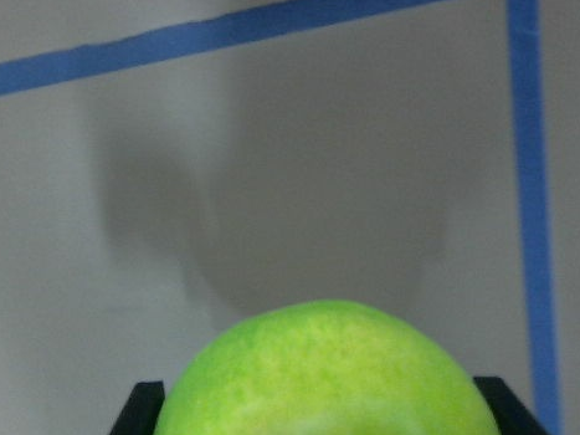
How far off is pixel column 16, row 11 from whoever took this picture? Reply in plain English. The z-distance from the camera to pixel column 16, row 11 is 17.9 centimeters.
Is the distance from the camera to pixel column 273, row 329 smaller than the distance from the camera to pixel column 465, row 339? Yes
For this image, determine the depth of pixel column 570, row 195. Reply in plain English. The distance from the camera to pixel column 570, row 195 comes out to 20.5 centimeters.
Which is farther from the spot the photo was taken from, pixel column 240, row 260 or pixel column 293, row 320? Reply in plain English. Of pixel column 240, row 260 and pixel column 293, row 320, the one sitting further away is pixel column 240, row 260.
Estimate the distance that separates pixel column 16, row 11 and pixel column 293, row 320. Reply in plain English. Pixel column 16, row 11 and pixel column 293, row 320 are 13.1 centimeters apart.
Estimate the camera's range to pixel column 470, row 75. Reply in plain English. The photo places pixel column 470, row 75 at a depth of 19.2 centimeters.
How much distance lies between pixel column 240, row 260 and pixel column 273, row 329, point to point? Reply in plain English. Measured in 3D, the distance from pixel column 240, row 260 to pixel column 273, row 329 is 5.6 centimeters.
